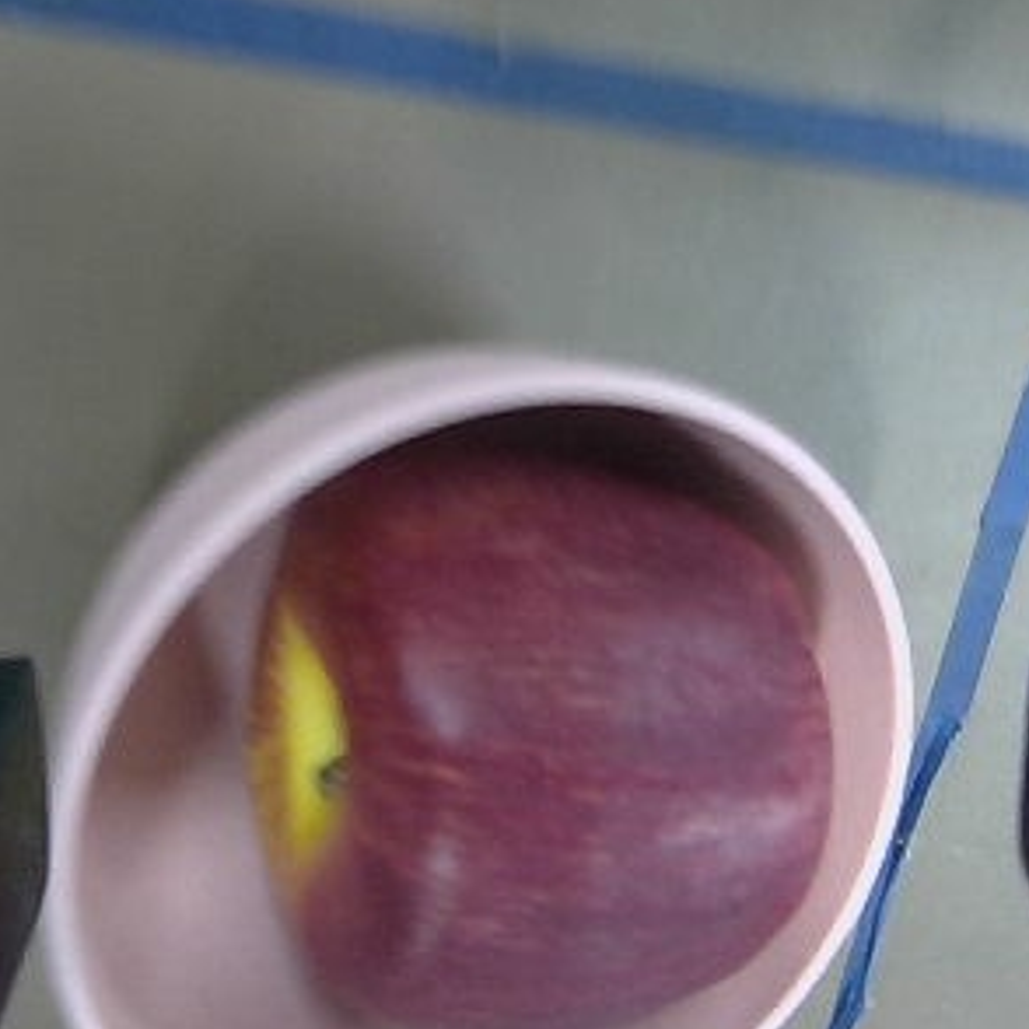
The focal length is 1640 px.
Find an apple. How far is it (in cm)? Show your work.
Pixel: (540, 736)
Edge pixels: (249, 702), (827, 791)
Apparent size = √((827 - 249)² + (791 - 702)²) = 585 px
True size ≈ 7.8 cm
Depth = focal length × true size / apparent size = 1640 × 7.8 / 585 = 21.9 cm
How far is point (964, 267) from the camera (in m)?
0.283
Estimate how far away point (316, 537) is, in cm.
21.9
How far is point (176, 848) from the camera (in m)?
0.243
